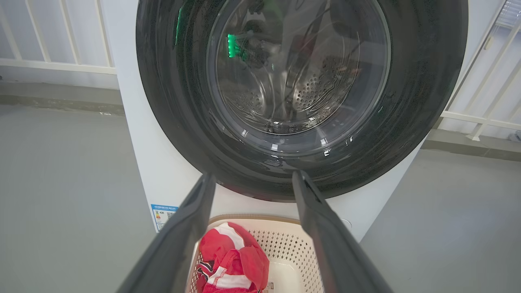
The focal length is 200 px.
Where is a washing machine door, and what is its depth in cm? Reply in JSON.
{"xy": [415, 81], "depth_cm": 28.5}
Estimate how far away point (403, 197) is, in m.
0.774
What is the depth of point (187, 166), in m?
0.405
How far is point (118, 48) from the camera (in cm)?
29.6
